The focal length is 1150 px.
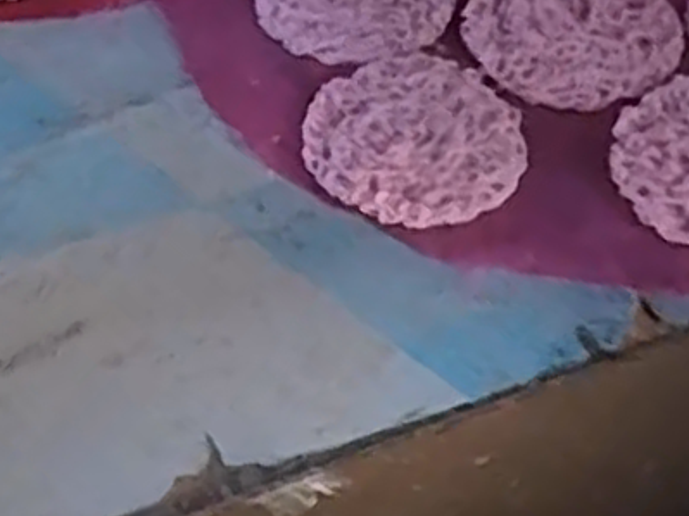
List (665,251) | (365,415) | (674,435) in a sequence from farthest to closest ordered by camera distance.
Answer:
(674,435)
(665,251)
(365,415)

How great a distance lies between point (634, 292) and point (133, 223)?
17.6cm

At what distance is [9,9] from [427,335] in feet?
0.792

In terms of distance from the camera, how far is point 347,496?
38.3cm

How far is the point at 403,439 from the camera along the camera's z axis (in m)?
0.372

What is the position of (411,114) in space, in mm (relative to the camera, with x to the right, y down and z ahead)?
(25, -54, 437)

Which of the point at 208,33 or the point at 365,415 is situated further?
the point at 208,33

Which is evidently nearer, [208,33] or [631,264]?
[631,264]

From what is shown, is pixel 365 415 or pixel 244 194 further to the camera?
pixel 244 194

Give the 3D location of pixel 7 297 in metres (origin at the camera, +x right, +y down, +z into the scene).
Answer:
(-0.119, 0.014, 0.397)

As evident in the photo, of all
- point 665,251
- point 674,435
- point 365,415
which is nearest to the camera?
point 365,415

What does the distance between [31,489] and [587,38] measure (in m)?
0.270

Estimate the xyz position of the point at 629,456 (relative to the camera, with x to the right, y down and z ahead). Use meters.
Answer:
(0.108, 0.076, 0.458)

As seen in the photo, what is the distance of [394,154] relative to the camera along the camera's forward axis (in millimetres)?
426

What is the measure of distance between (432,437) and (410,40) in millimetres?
169

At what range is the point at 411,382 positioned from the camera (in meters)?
0.376

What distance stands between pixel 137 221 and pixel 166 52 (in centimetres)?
9.3

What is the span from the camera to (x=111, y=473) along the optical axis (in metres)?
0.356

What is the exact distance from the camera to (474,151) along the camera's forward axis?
1.403 feet

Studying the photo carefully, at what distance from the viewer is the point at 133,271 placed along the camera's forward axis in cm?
40.3

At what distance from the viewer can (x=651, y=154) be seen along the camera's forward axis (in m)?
0.424

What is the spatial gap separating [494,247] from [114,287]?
13.4cm

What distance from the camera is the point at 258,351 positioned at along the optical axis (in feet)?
1.255
